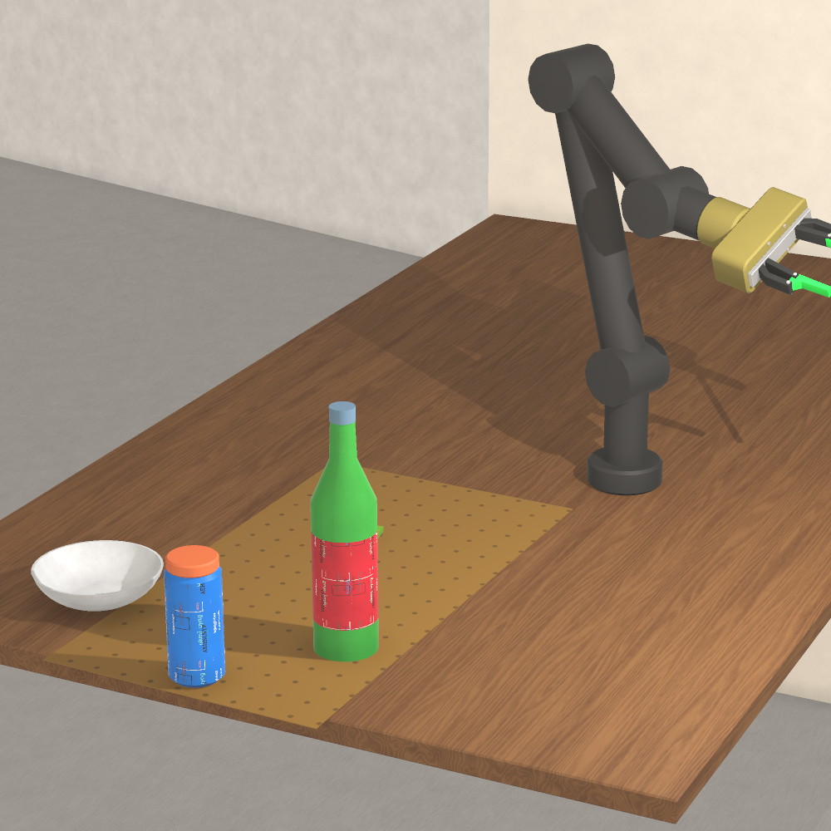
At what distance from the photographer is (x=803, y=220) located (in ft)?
9.92

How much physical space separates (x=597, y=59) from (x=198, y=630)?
96.4 cm

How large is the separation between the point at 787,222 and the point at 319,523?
2.350 feet

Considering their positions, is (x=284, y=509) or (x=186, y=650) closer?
(x=186, y=650)

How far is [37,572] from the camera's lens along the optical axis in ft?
9.73

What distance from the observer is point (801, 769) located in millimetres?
4313

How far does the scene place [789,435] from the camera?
347.4 centimetres

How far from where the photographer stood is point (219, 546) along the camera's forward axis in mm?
3119

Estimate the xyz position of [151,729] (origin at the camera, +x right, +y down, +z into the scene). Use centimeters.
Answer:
(-48.2, 57.3, 446.1)

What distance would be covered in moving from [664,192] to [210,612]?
0.81 m

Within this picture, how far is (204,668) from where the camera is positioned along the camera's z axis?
2742 millimetres

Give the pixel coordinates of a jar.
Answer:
[194,616]

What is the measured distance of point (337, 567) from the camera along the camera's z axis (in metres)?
2.77

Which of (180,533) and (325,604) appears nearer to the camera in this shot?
(325,604)

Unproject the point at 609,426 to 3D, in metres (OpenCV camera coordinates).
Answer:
(0.260, 0.015, 3.266)

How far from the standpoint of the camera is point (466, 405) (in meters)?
3.59

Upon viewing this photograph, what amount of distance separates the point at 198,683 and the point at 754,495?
2.928 ft

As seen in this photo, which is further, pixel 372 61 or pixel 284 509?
pixel 372 61
